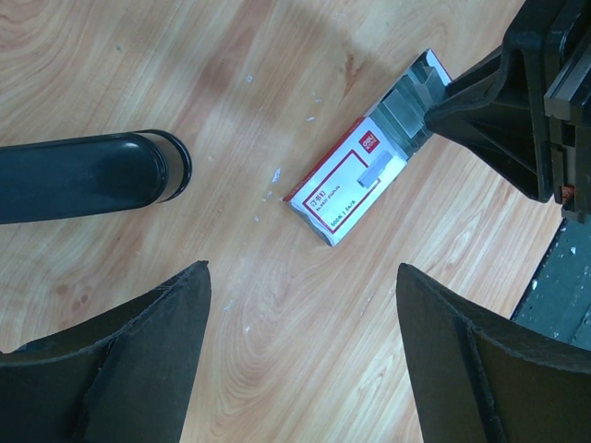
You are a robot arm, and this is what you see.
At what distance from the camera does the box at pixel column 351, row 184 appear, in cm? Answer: 22.8 cm.
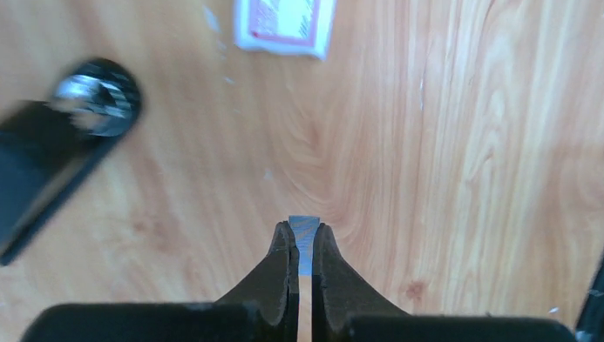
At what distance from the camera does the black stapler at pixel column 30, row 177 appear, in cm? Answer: 12.8 cm.
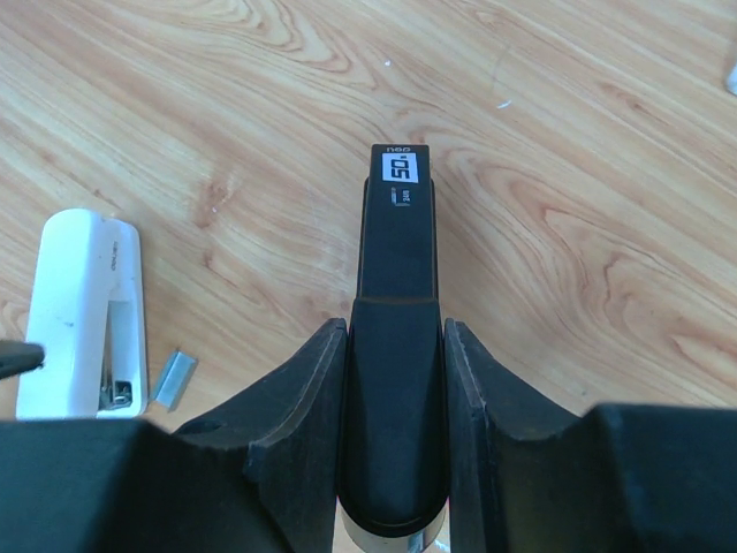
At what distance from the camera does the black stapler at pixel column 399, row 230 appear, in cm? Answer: 16.8 cm.
